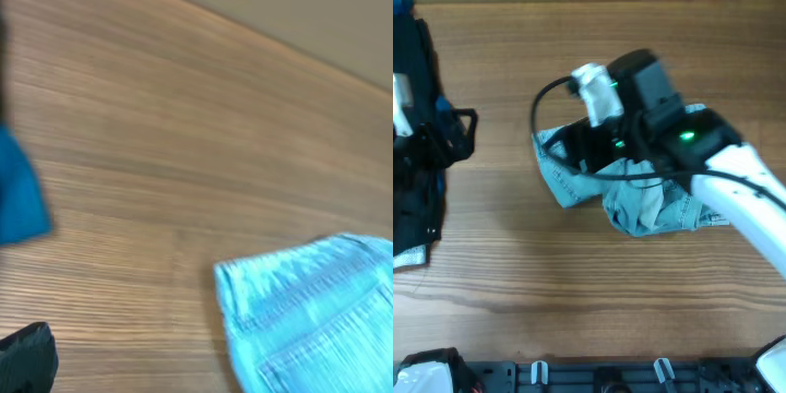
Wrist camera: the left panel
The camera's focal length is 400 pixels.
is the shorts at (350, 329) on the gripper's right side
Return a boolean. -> True
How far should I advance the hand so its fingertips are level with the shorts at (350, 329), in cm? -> About 17.5cm.
